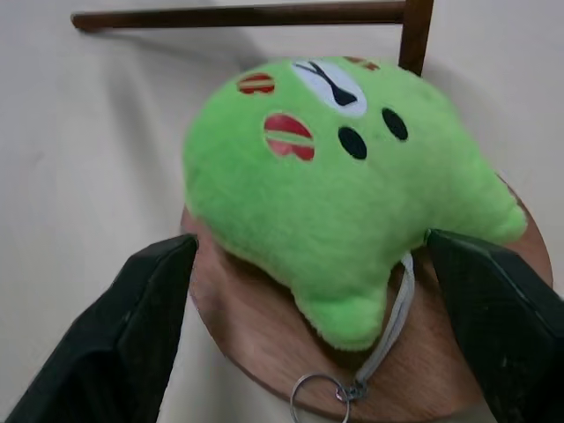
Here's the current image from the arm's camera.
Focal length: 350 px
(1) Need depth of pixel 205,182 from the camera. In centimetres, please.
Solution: around 10 centimetres
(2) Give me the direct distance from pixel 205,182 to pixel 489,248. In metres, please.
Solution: around 0.08 metres
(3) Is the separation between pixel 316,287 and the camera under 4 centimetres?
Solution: no
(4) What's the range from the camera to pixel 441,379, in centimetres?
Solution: around 10 centimetres
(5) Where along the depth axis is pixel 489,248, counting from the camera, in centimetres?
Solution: around 8 centimetres
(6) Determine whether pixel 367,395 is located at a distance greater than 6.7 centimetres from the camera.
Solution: yes
